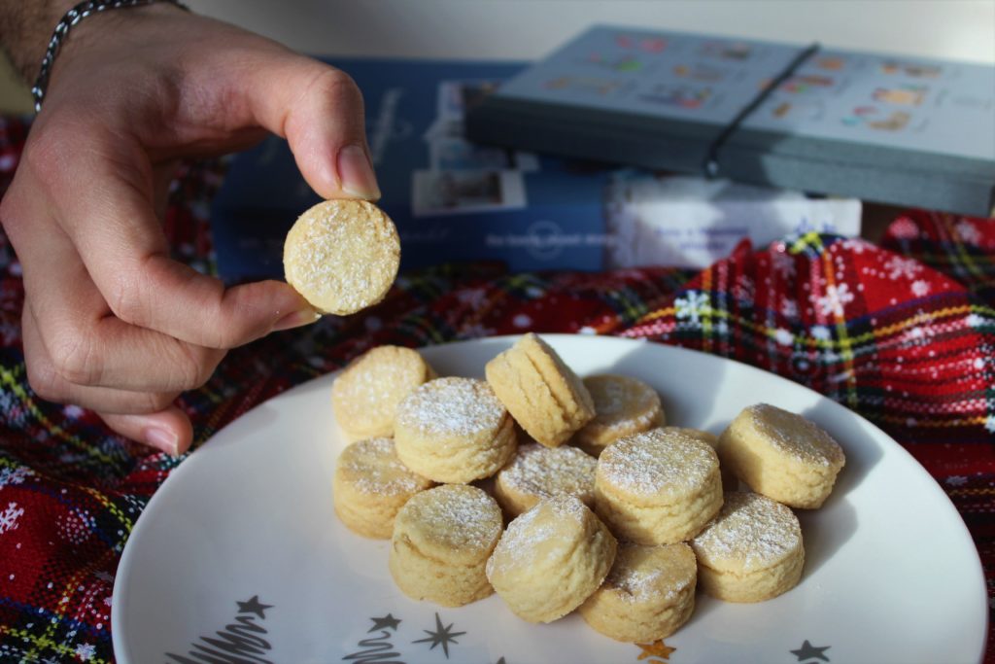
The blue book near (x=423, y=181) or the stack of cookie near (x=571, y=490), farther from camera?
blue book
Estimate depth: the cookie held in hand near (x=342, y=256). I need it in centimetres. Digits only.
43.0
Not the pixel distance, the real one: how far is the round shortbread cookie near (x=781, y=455) from the blue book near (x=423, y=181), in centimetres? Digits only.
24.4
I want to know how far the round shortbread cookie near (x=781, y=455) is from the camera. I need it in centimetres. Digits only.
41.2
Need depth of point (x=167, y=357) from the camera. I need it in centimetres. Digits only.
44.9
What's the z-distance of the cookie near (x=657, y=487) from the camera, in centimetres? Digits only.
39.4
Is point (x=257, y=454) at less than 20 centimeters from the camera?
no
Calculate the distance from the stack of cookie near (x=571, y=490) to the cookie near (x=657, y=487). I need it in centimetres. Digits only.
3.2
